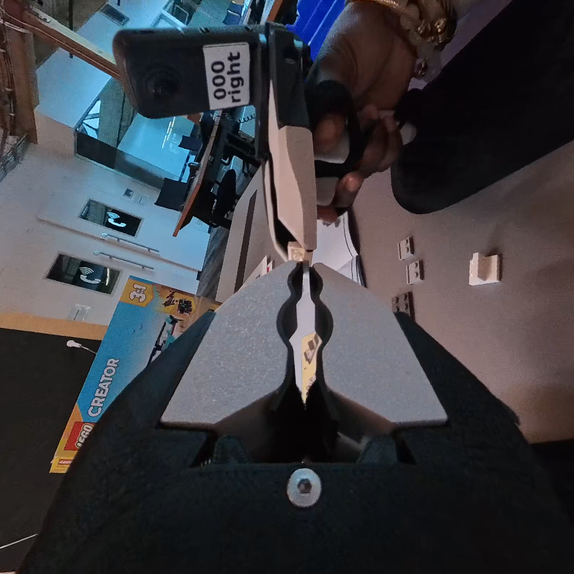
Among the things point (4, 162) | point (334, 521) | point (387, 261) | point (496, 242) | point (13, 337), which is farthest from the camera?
point (4, 162)

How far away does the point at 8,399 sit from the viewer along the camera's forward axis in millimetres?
444

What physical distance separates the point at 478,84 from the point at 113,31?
23.684 ft

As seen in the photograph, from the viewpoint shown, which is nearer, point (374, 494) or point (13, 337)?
point (374, 494)

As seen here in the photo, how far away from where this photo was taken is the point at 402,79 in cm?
18.7

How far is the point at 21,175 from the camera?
4686 millimetres

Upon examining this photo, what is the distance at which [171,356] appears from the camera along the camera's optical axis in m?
0.083

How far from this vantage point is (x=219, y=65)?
7.49 inches

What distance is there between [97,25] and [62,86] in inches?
53.91

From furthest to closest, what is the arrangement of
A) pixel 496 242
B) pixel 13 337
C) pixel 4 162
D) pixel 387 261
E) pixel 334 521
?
pixel 4 162 → pixel 13 337 → pixel 387 261 → pixel 496 242 → pixel 334 521

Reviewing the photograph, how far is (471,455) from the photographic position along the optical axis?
2.15 inches

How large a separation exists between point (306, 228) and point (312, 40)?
1.674 feet

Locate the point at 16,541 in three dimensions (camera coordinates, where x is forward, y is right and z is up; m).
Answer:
(0.376, -0.319, -0.305)

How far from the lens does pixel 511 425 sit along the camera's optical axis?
0.193 ft

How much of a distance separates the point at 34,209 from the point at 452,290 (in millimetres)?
5887

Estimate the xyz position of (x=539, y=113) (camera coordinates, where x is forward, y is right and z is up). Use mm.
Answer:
(148, 138, 94)

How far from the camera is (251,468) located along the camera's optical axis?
0.174 feet

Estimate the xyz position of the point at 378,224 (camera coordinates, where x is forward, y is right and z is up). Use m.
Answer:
(0.270, 0.090, 0.059)

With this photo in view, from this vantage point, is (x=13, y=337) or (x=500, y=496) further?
(x=13, y=337)

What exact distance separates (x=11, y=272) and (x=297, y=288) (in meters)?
5.354

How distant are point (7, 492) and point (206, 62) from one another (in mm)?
539

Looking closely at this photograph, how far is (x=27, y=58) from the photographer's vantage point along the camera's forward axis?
12.897 ft
